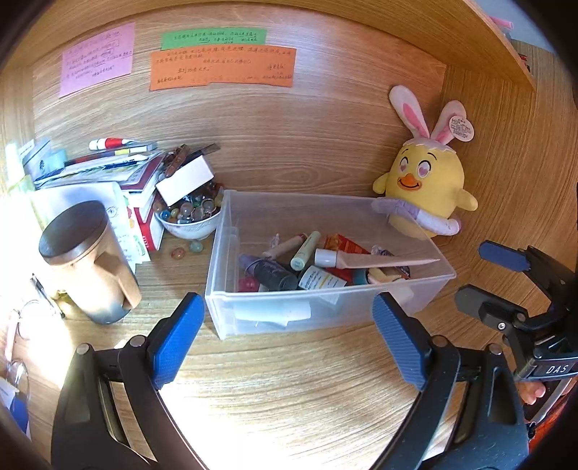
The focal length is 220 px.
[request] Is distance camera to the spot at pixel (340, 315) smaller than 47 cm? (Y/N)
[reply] Y
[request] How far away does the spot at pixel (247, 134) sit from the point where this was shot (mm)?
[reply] 311 mm
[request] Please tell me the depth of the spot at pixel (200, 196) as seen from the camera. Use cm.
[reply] 28.9 cm
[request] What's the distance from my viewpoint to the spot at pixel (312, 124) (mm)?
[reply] 326 mm
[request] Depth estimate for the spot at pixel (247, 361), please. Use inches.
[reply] 7.3 in
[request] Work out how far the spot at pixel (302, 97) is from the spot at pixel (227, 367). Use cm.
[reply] 36.3 cm
